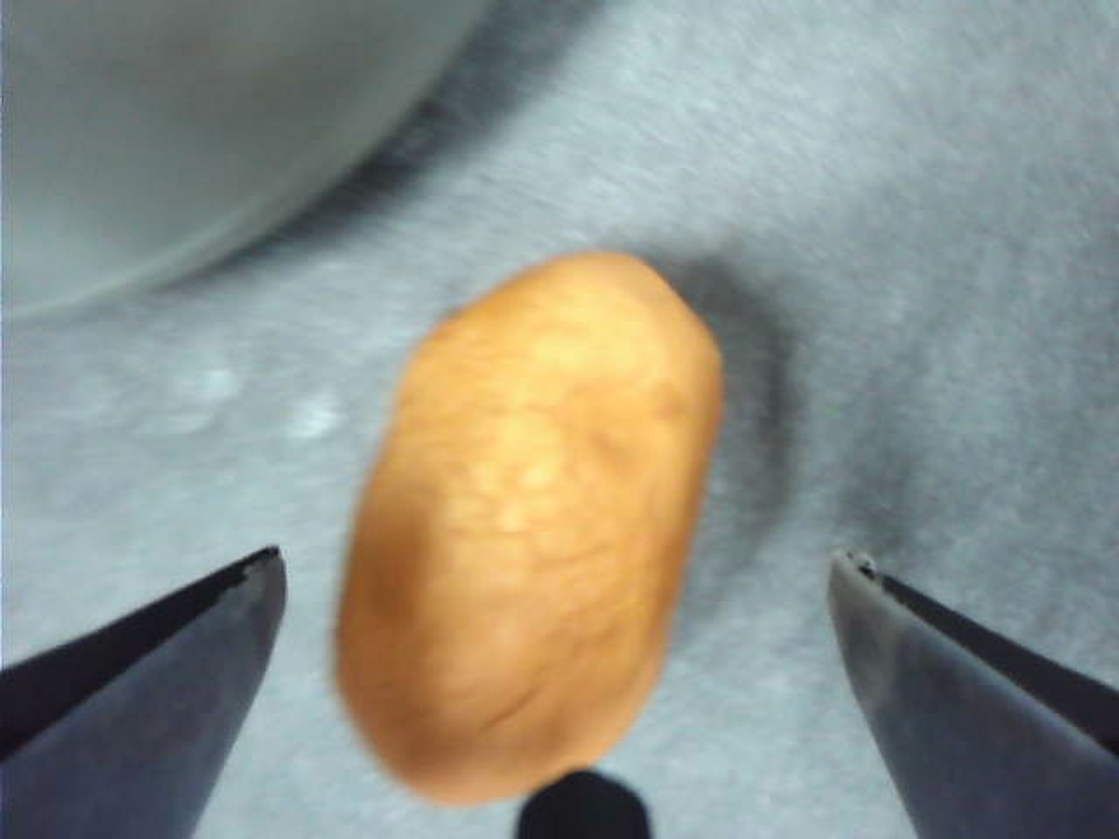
Edge to edge, the potato at (534, 514) spans 5.2 cm.
The longest measurement of the potato at (534, 514) is around 8.7 cm.
